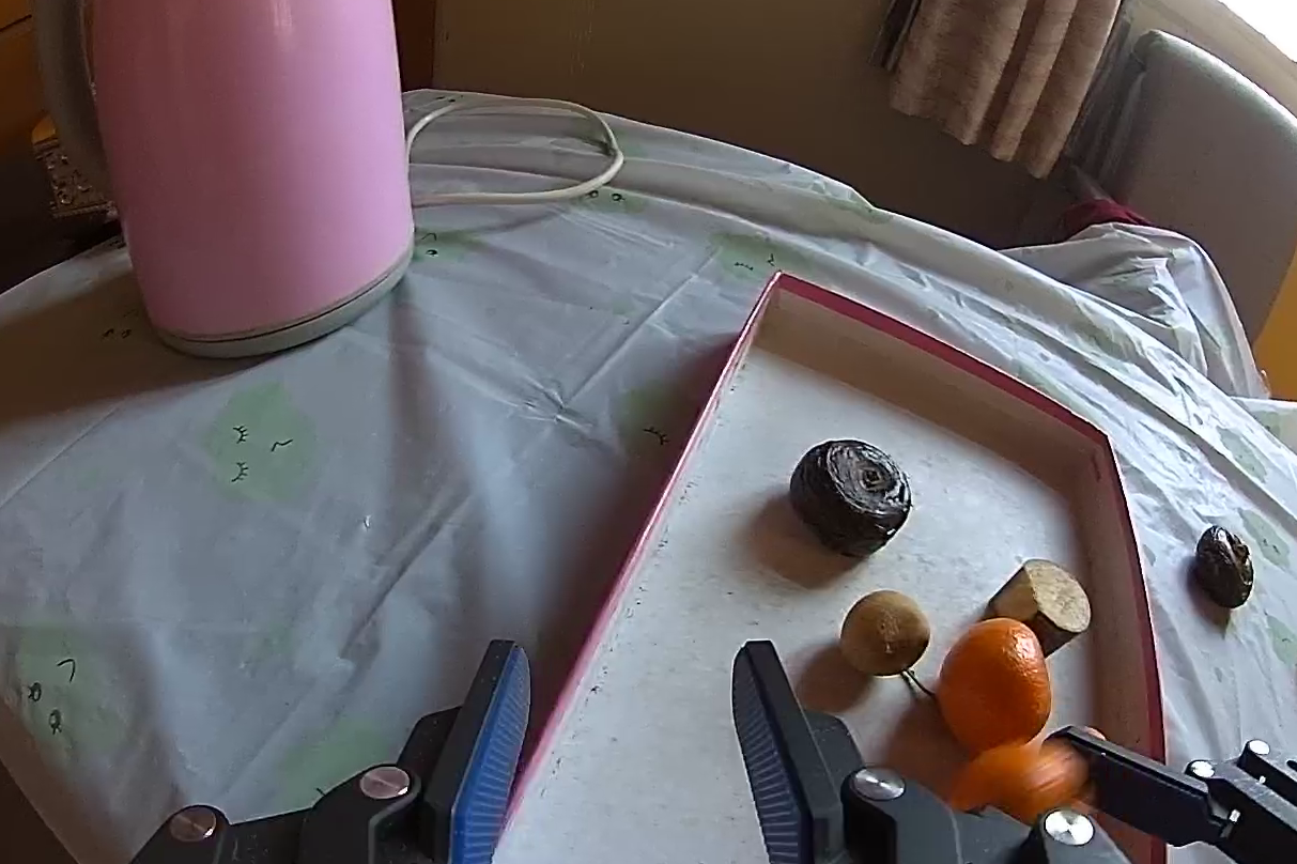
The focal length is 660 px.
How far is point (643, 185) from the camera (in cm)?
38.4
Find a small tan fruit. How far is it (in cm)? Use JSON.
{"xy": [884, 635], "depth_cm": 17.4}
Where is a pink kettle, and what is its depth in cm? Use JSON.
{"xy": [230, 105], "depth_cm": 17.7}
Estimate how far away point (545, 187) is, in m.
0.37
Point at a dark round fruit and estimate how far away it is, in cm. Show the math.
Location: (848, 491)
Endpoints: (811, 449), (890, 539)
Span in the image = √((890 − 811)² + (539 − 449)²) = 120 px
True span ≈ 4.0 cm
Distance from the camera = focal length × true span ÷ span in the image = 660 × 4.0 ÷ 120 = 22.0 cm
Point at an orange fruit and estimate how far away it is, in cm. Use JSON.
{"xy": [991, 689], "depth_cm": 15.7}
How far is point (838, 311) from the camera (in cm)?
28.1
